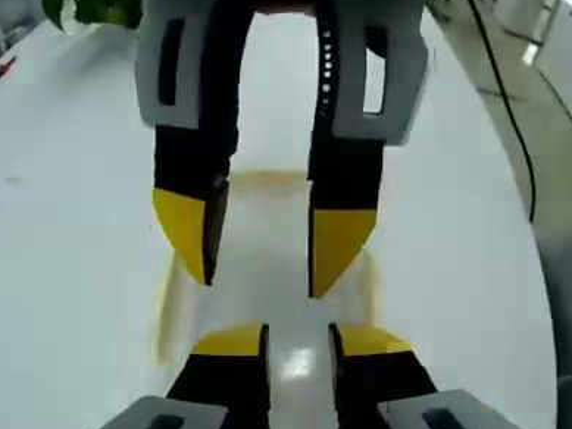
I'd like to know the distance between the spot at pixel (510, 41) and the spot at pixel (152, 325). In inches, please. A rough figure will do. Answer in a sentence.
The spot at pixel (510, 41) and the spot at pixel (152, 325) are 144 in apart.

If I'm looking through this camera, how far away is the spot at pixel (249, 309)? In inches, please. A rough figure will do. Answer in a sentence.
In this image, the depth of the spot at pixel (249, 309) is roughly 9 in.

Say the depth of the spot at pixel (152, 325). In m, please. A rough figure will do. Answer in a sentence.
The camera is separated from the spot at pixel (152, 325) by 0.21 m.

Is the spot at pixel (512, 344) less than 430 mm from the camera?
Yes.

